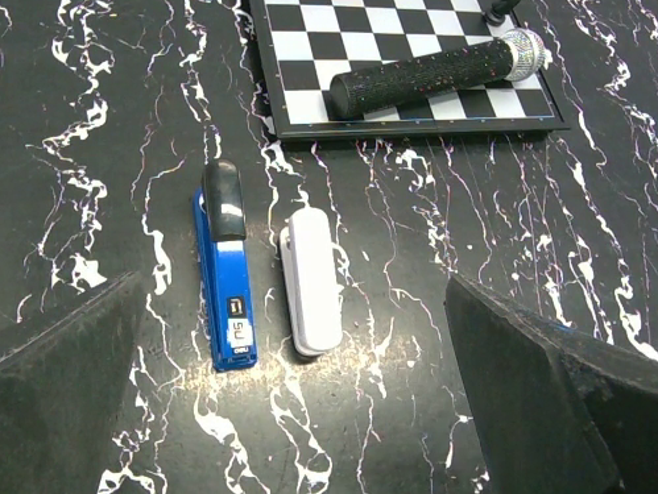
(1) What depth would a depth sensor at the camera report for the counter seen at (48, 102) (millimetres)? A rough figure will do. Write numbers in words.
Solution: four hundred eighteen millimetres
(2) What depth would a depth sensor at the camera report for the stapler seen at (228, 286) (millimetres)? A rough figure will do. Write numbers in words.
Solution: three hundred fifty-eight millimetres
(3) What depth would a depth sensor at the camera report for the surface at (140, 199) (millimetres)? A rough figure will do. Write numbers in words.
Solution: four hundred nine millimetres
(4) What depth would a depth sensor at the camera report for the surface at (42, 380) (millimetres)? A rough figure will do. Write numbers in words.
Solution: ninety-two millimetres
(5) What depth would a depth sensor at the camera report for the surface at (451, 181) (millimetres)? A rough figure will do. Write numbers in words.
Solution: five hundred one millimetres
